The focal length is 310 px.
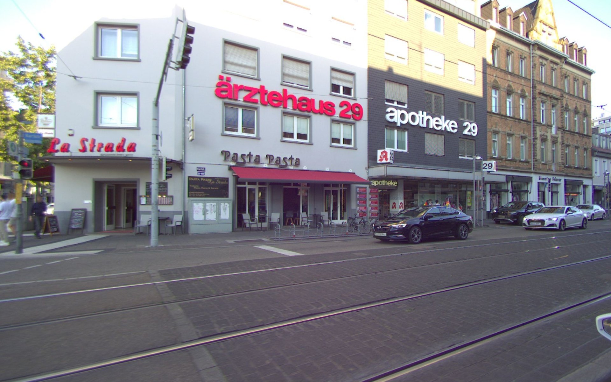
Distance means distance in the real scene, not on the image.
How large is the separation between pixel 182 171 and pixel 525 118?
3195 centimetres

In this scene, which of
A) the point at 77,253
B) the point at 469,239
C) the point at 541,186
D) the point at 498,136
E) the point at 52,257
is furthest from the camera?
the point at 541,186

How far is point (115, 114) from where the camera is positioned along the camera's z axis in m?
14.7

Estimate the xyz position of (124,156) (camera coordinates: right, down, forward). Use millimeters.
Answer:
(-7523, -1452, 12866)

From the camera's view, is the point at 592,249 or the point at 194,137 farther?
the point at 194,137

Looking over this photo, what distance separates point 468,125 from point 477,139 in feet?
5.67

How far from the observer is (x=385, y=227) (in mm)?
12103

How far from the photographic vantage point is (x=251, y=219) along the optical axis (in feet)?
52.6

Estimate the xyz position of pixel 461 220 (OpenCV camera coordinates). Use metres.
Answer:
(6.63, 1.13, 13.49)

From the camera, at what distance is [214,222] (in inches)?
595

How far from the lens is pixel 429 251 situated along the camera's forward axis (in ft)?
29.0

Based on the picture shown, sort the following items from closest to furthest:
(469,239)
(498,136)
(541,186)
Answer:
1. (469,239)
2. (498,136)
3. (541,186)

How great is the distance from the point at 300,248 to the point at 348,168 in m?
10.8

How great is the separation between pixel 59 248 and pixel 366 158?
1629 centimetres

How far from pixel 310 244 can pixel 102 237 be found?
8.48 metres

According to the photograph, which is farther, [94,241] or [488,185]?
[488,185]

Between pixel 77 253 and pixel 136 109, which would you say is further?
pixel 136 109

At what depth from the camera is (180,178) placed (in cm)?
1475

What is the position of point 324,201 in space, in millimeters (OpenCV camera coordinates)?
(1198, 581, 23044)

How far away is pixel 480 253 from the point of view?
846cm

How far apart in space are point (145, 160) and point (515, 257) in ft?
48.0

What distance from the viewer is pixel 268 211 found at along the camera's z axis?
17.1m

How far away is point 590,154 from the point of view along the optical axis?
38171mm
